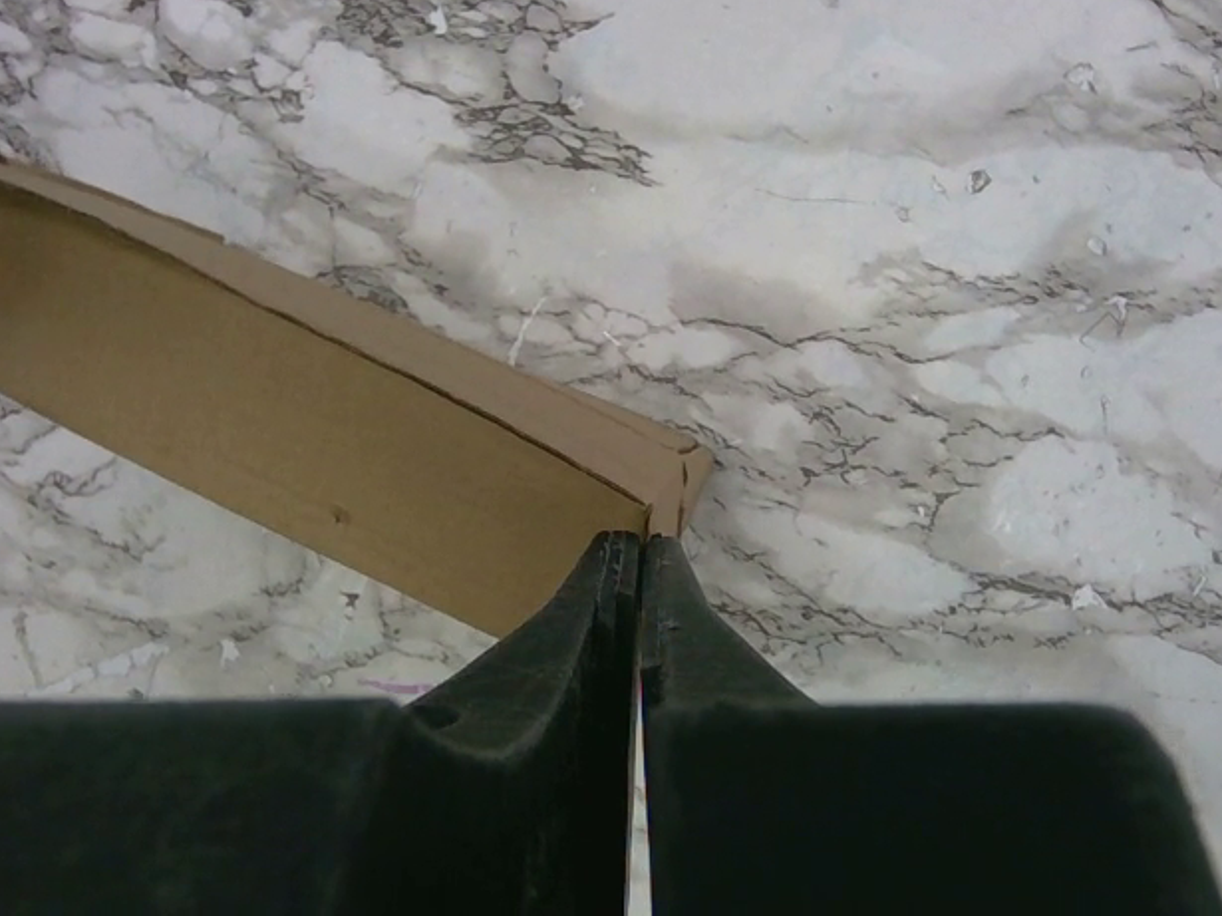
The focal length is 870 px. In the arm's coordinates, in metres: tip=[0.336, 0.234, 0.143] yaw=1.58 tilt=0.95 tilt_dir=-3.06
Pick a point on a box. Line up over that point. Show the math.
Box: pixel (436, 467)
Where the gripper would land: (699, 531)
Offset right in the image ≈ -0.049 m
Offset up in the image ≈ 0.016 m
Image right, in the arm's axes = (cos(yaw), sin(yaw)) = (cos(1.58), sin(1.58)) = (-0.009, 1.000)
Image up, in the arm's axes = (-sin(yaw), cos(yaw)) = (-1.000, -0.009)
Move = offset right · image right + offset up · image up = -0.049 · (-0.009, 1.000) + 0.016 · (-1.000, -0.009) = (-0.016, -0.049) m
Goal = tip + move = (0.336, 0.234) + (-0.016, -0.049) = (0.320, 0.185) m
Distance to move = √((-0.016)² + (-0.049)²) = 0.052 m
Lined up already (within 0.02 m)? 0.052 ≥ 0.02, so no
